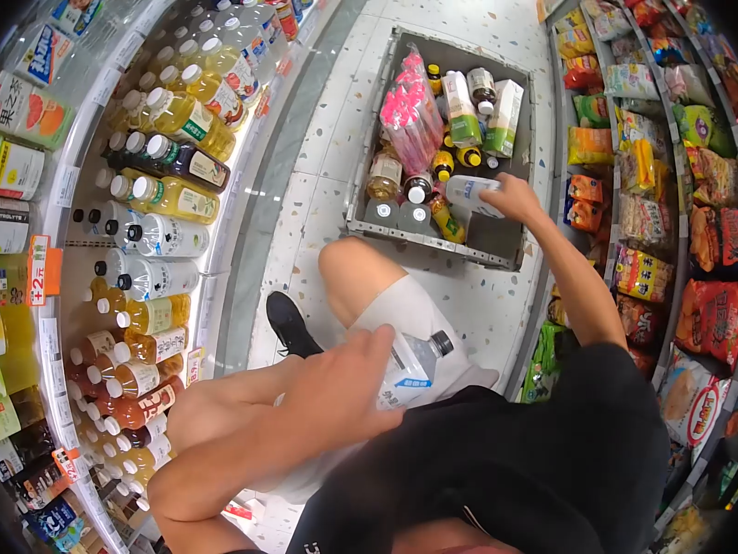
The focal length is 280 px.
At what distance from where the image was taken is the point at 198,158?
44.2 centimetres

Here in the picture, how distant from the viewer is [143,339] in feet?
1.43

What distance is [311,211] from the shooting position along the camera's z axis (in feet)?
2.81

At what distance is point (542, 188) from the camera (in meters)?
0.88

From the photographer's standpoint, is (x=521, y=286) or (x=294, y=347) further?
(x=521, y=286)

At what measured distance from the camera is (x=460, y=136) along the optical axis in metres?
0.65

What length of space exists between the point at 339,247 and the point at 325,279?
0.249 ft

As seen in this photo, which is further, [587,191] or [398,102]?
[587,191]

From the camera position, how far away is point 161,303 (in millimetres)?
481

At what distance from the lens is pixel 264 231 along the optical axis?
2.797 feet

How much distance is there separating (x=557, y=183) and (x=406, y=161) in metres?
0.65

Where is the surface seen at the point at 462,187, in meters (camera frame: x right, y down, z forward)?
(0.227, -0.217, 0.641)

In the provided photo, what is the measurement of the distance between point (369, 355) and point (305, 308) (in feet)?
2.04

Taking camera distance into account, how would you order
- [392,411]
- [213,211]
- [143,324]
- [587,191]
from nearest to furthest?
[392,411] → [143,324] → [213,211] → [587,191]

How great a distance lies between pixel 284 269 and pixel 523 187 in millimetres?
709

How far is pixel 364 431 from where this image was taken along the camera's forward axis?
0.26 m

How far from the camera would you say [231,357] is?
87.5 cm

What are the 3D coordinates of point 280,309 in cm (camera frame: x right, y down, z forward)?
(-26.4, 9.6, 82.0)

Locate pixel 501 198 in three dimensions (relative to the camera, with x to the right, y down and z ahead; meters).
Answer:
(0.265, -0.157, 0.510)

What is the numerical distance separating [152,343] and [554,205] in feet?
4.12

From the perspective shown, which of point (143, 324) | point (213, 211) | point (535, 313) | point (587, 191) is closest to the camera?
point (143, 324)

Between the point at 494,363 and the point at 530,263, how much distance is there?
37.9 centimetres
